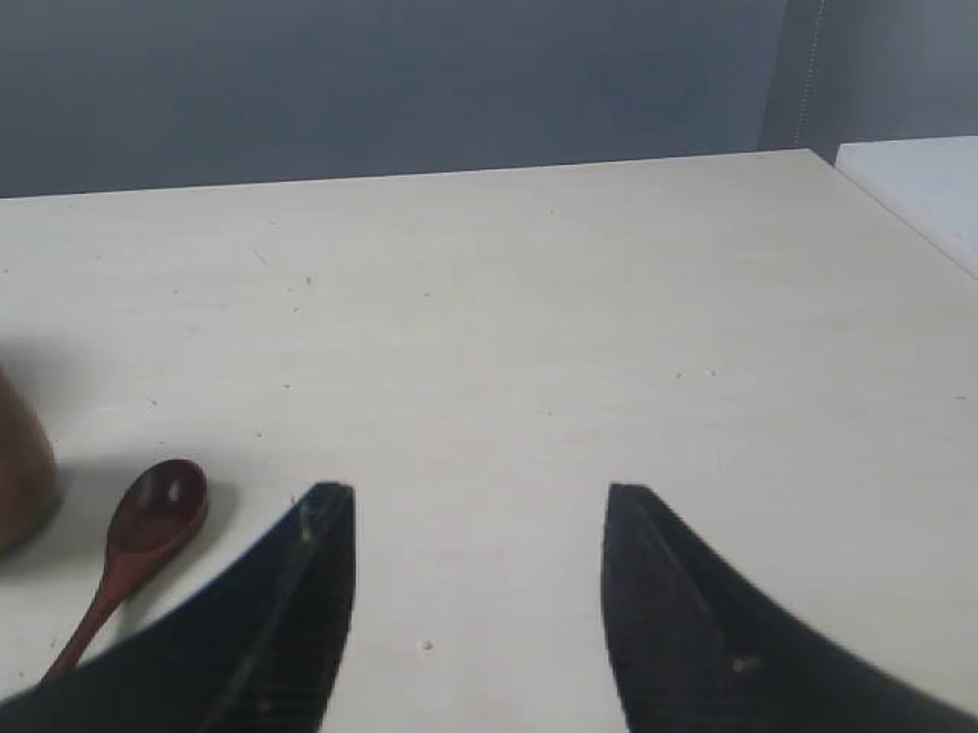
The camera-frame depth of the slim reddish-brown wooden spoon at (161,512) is 33.0 centimetres.
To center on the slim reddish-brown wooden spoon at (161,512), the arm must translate left.
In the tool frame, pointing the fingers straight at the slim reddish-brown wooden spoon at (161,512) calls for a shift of 13.9 centimetres left and 11.6 centimetres down.
